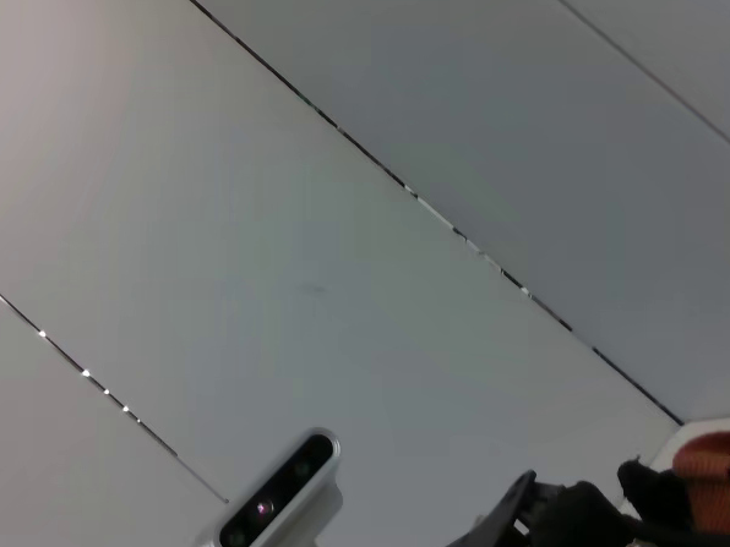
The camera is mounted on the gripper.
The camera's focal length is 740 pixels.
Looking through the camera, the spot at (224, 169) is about 88.3 centimetres away.
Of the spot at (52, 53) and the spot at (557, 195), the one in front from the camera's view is the spot at (557, 195).
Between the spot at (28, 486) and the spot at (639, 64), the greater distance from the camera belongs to the spot at (28, 486).
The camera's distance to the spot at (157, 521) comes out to 78.8 centimetres.
